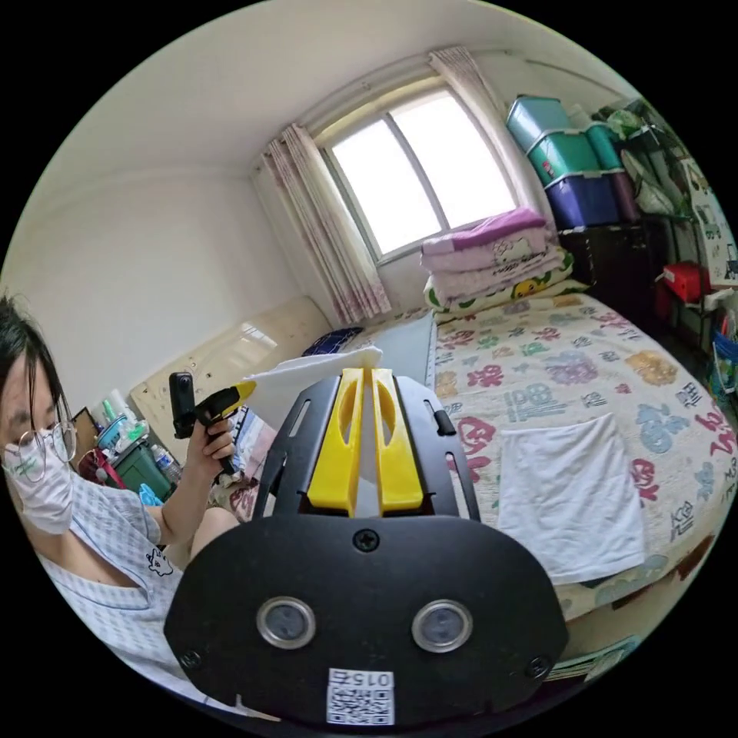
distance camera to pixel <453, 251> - 1584mm
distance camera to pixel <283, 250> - 3145mm
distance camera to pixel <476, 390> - 1010mm
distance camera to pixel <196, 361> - 1941mm
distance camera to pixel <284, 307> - 3062mm
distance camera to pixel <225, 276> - 2319mm
